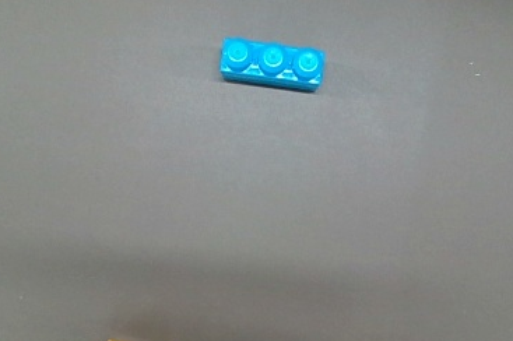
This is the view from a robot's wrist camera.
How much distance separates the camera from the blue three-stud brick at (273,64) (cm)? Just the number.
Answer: 48.9
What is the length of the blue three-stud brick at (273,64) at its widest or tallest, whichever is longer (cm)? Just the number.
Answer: 9.3
